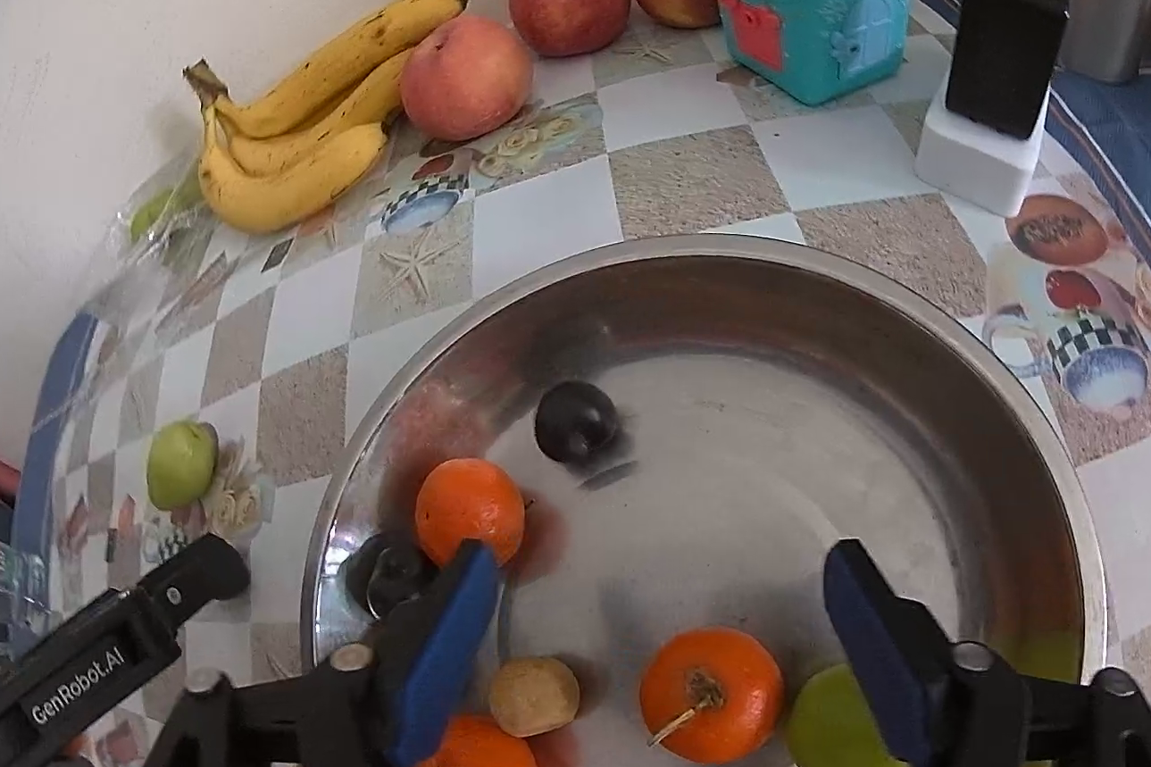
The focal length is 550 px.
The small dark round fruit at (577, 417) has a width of 2.6 centimeters.
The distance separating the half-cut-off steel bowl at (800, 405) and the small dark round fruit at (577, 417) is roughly 7.0 centimeters.
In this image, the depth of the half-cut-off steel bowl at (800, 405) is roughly 17.0 centimeters.
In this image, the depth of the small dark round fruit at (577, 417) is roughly 16.5 centimeters.
